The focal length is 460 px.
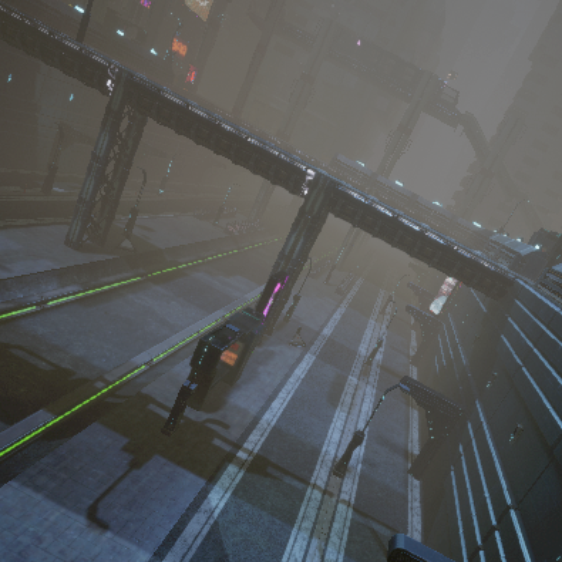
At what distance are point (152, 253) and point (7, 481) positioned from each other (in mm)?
25632

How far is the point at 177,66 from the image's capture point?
76.2 meters

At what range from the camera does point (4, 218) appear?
3369cm

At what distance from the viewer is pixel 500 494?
14549 millimetres

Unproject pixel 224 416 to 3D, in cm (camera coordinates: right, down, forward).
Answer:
(-263, 666, 2250)

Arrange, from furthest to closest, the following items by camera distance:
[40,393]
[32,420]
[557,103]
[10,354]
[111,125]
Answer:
[557,103]
[111,125]
[10,354]
[40,393]
[32,420]

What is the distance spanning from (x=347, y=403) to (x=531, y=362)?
44.6 feet

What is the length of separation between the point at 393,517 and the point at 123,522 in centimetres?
1188

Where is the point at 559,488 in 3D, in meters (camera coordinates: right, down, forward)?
(8.17, 6.09, 11.87)

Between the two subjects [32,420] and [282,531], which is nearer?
[282,531]

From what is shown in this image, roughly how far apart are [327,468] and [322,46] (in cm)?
6710

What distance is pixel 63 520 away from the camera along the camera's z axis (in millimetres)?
14595

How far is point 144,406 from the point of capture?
68.9ft

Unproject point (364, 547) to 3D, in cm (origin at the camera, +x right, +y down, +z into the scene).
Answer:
(350, 1102, 1777)

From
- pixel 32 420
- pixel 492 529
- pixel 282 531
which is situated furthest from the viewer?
pixel 32 420

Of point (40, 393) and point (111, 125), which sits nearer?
point (40, 393)

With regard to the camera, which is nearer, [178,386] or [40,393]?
[40,393]

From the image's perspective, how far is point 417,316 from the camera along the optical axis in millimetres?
39746

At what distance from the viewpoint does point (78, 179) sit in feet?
163

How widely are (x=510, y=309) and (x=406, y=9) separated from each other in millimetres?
73090

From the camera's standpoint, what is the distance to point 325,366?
107ft

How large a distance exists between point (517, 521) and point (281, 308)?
21914 mm

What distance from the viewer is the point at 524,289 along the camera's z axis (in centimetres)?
2291
